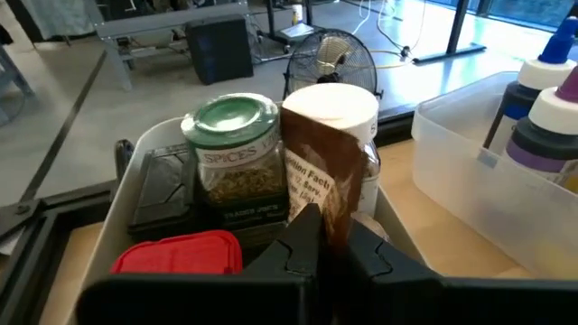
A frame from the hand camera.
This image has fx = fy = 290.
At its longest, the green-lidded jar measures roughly 65 mm.
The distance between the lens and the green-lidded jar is 125 mm.
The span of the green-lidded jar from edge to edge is 38 mm.
